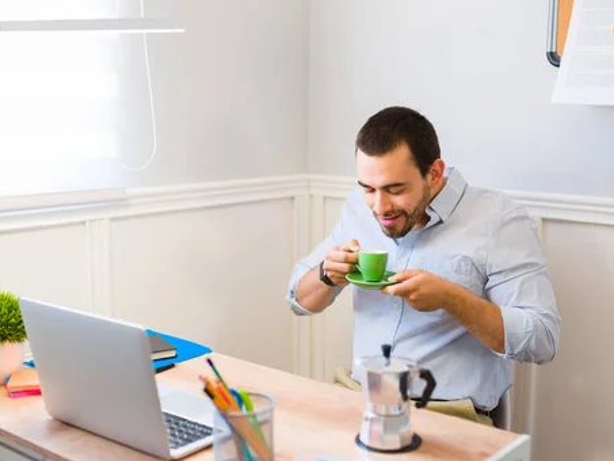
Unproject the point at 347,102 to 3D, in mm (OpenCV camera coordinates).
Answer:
(128, -402, 2719)

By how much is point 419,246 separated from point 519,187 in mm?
474

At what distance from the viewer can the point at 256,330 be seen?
2.78 m

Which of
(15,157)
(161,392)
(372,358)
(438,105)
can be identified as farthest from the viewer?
(438,105)

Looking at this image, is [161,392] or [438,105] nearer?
[161,392]

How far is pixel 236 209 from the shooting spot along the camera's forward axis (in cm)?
265

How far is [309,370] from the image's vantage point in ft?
9.56

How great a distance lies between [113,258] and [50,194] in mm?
264

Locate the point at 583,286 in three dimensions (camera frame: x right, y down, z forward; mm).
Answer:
(726, 148, 2247)

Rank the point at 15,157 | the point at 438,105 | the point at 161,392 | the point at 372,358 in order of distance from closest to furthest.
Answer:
the point at 372,358, the point at 161,392, the point at 15,157, the point at 438,105

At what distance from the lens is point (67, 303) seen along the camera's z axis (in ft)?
7.29

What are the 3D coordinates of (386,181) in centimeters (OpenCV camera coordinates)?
(18, -11, 191)

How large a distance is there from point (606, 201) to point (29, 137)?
1.43 metres

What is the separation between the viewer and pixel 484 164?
94.8 inches

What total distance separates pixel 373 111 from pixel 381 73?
0.39ft

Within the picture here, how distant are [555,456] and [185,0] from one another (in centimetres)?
163

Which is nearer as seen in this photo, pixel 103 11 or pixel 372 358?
pixel 372 358

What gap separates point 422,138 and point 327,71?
2.97 ft

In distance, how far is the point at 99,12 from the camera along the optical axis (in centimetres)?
222

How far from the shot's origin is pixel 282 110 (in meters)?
2.76

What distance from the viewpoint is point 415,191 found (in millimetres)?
1935

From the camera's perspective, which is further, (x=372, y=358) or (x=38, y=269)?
(x=38, y=269)

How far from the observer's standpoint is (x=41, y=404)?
1677mm
